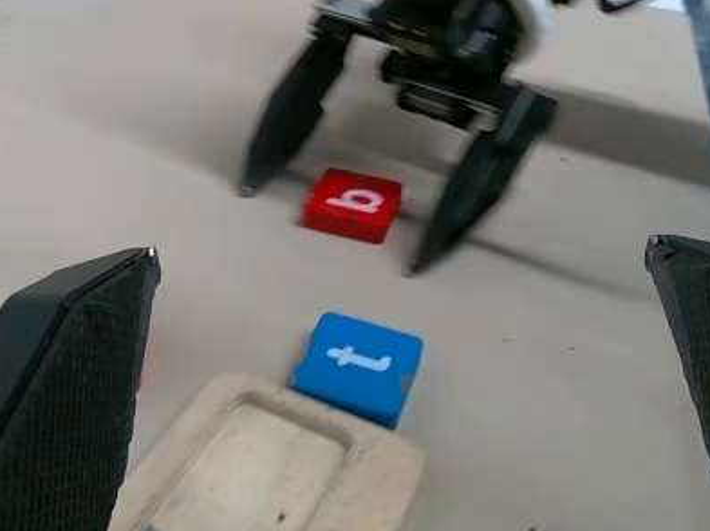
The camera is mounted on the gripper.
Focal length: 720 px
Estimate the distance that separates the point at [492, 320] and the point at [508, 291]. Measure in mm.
The distance is about 16 millimetres.
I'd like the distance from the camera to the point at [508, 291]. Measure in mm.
Around 233 millimetres.
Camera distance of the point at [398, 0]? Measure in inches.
Roughly 9.9 inches.
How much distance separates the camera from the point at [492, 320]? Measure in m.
About 0.221 metres from the camera.
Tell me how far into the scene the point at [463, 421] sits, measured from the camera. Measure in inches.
It's about 7.5 inches away.
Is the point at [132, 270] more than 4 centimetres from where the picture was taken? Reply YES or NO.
YES
